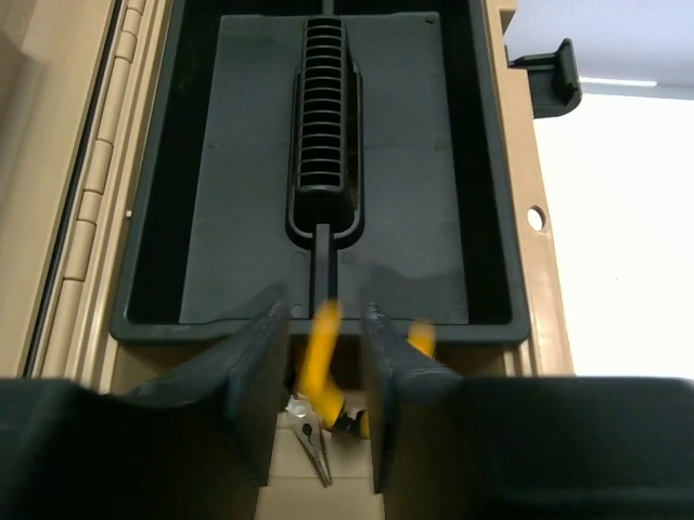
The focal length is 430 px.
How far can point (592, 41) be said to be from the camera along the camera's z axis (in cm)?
45.1

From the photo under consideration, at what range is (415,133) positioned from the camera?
289 mm

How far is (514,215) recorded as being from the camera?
224mm

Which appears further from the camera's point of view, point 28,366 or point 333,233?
point 333,233

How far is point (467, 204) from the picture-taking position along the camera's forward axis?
25.7 centimetres

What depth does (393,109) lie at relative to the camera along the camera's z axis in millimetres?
296

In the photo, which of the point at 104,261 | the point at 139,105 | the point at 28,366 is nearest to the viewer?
the point at 28,366

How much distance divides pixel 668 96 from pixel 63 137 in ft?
1.949

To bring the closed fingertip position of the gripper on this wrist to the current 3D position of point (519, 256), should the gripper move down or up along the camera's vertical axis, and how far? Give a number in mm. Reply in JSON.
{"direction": "up", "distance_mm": 21}

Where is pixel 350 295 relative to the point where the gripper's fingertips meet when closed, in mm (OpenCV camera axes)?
(12, 2, 102)

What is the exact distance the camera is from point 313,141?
236mm

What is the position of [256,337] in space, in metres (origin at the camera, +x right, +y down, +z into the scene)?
(-0.022, 0.020, 0.114)

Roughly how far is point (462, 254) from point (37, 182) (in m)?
0.232

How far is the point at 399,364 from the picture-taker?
0.090 metres

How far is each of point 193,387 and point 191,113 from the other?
0.801 ft

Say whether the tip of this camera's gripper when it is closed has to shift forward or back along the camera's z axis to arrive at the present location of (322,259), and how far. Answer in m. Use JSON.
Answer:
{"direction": "forward", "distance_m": 0.091}

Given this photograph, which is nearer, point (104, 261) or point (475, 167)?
point (104, 261)

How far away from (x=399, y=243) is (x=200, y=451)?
0.202 metres

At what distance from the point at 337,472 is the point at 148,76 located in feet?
1.027

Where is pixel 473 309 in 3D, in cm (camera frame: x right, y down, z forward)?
(7.6, 2.5, 24.0)

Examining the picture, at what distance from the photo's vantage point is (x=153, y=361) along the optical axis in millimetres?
231

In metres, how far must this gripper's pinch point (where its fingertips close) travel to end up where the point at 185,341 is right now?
0.089

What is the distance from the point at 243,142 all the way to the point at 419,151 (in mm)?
120

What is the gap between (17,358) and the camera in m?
0.185

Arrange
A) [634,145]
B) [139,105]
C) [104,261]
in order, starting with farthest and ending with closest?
[634,145], [139,105], [104,261]

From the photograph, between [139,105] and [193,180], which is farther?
[193,180]

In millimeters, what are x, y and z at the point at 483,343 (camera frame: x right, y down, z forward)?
(68, 37, 199)
